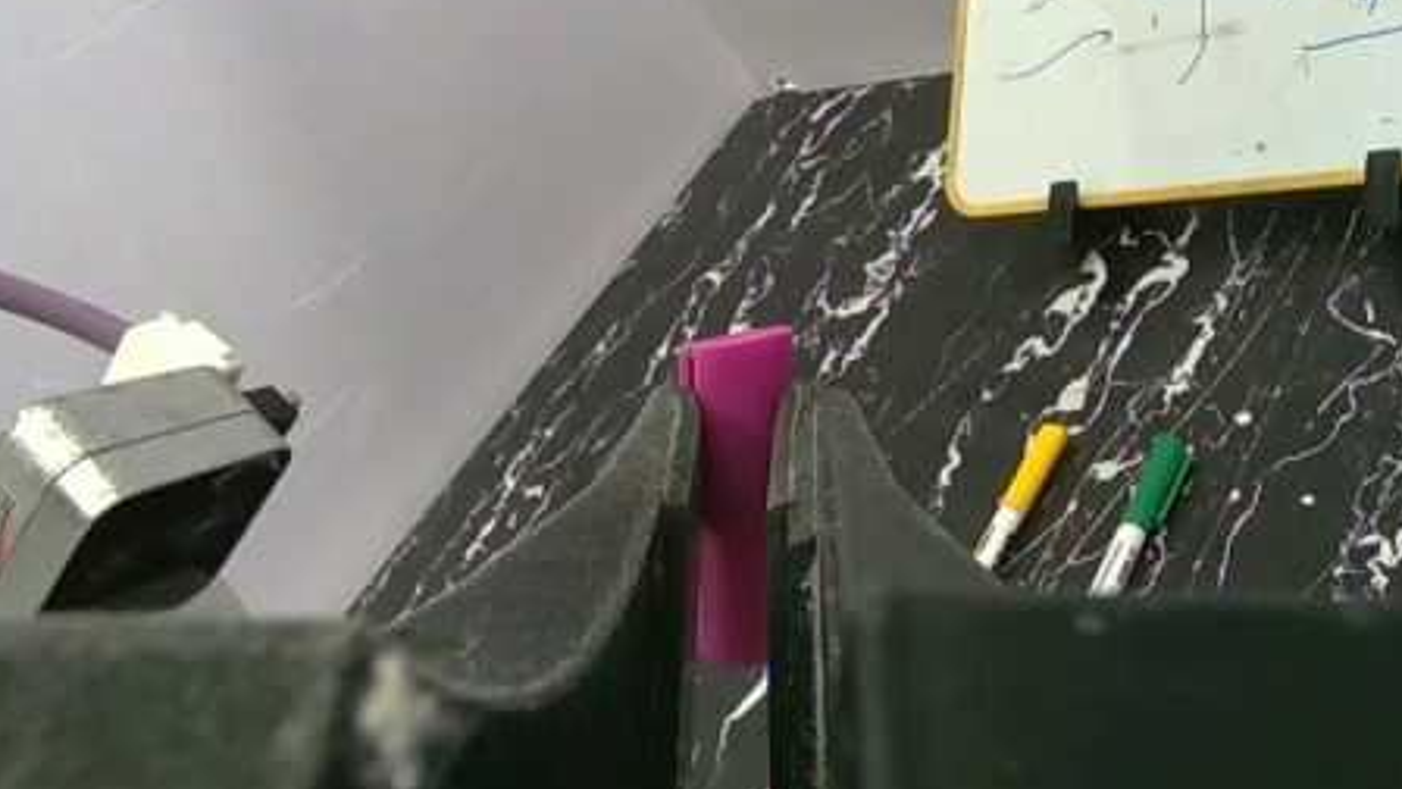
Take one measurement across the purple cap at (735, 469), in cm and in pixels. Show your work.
Actual span ~ 3.8 cm
Endpoints: (735, 333), (735, 668)
Span in pixels = 668 - 333 = 335 px
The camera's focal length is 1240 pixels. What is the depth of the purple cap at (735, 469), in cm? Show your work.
Depth = focal length * actual span / span in pixels = 1240 * 3.8 / 335 = 14.1 cm
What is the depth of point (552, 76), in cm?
86.8
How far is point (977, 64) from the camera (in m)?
0.64
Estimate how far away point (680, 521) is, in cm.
10.0
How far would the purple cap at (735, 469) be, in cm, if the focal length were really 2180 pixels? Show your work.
Depth = focal length * actual span / span in pixels = 2180 * 3.8 / 335 = 24.7 cm
